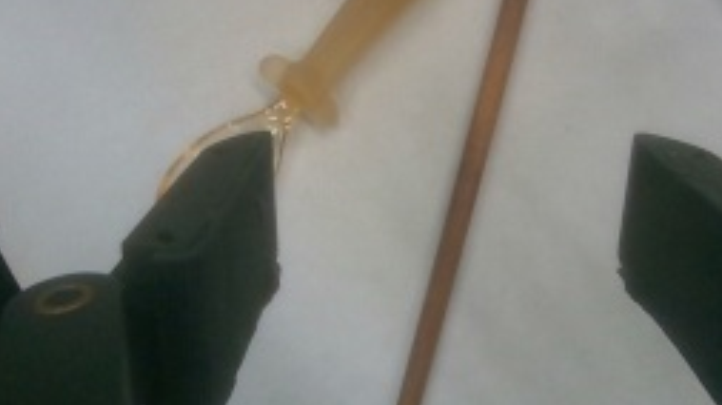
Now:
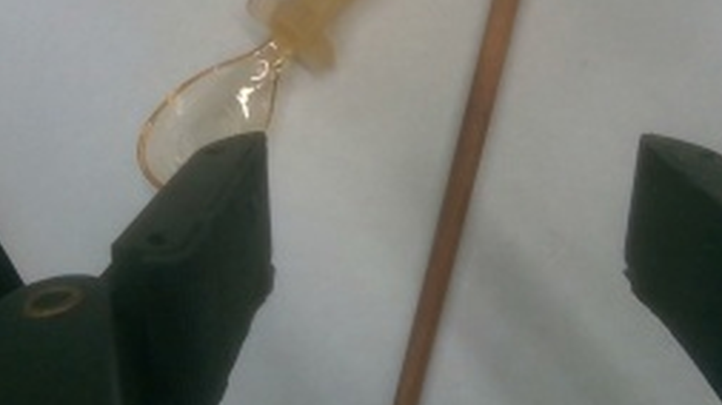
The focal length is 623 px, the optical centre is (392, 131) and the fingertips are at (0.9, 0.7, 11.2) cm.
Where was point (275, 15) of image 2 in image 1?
[285, 77]
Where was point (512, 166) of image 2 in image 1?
[501, 222]
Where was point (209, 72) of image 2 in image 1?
[223, 128]
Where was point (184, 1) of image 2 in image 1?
[199, 59]
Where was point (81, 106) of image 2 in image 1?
[99, 156]
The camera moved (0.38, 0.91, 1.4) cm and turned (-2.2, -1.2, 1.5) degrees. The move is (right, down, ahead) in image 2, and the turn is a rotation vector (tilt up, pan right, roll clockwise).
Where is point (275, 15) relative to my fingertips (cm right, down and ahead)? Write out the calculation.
Same point in image 1: (285, 77)
Lens distortion: small
Corrected for the turn = (285, 77) rotated by (2.2, 1.2, -1.5) degrees = (296, 56)
Disparity in y = 56 - 15 = 41 px
Pixels from centre = 56 - 131 = -75 px
Depth = (focal length * move down - pixels from centre * move ahead) / disparity = (623 * 0.91 - (-75) * 1.4) / 41 = (566.93 - (-105)) / 41 = 671.93 / 41 = 16.4 cm
Right of the camera = (x - centre x) * depth / focal length = (275 - 392) * 16.4 / 623 = -3.1 cm
Down from the camera = (y - centre y) * depth / focal length = (15 - 131) * 16.4 / 623 = -3.1 cm
Offset = (right, down, depth) - fingertips = (-3.1, -3.1, 16.4) - (0.9, 0.7, 11.2) = (-4.0, -3.8, 5.2) cm
Is that point where the fingertips would close? no
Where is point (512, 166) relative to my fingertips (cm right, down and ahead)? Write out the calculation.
Same point in image 1: (501, 222)
Lens distortion: small
Corrected for the turn = (501, 222) rotated by (2.2, 1.2, -1.5) degrees = (516, 195)
Disparity in y = 195 - 166 = 29 px
Pixels from centre = 195 - 131 = 64 px
Depth = (focal length * move down - pixels from centre * move ahead) / disparity = (623 * 0.91 - 64 * 1.4) / 29 = (566.93 - 89.6) / 29 = 477.33 / 29 = 16.5 cm
Right of the camera = (x - centre x) * depth / focal length = (512 - 392) * 16.5 / 623 = 3.2 cm
Down from the camera = (y - centre y) * depth / focal length = (166 - 131) * 16.5 / 623 = 0.9 cm
Offset = (right, down, depth) - fingertips = (3.2, 0.9, 16.5) - (0.9, 0.7, 11.2) = (2.3, 0.2, 5.3) cm
Is that point where the fingertips would close? no
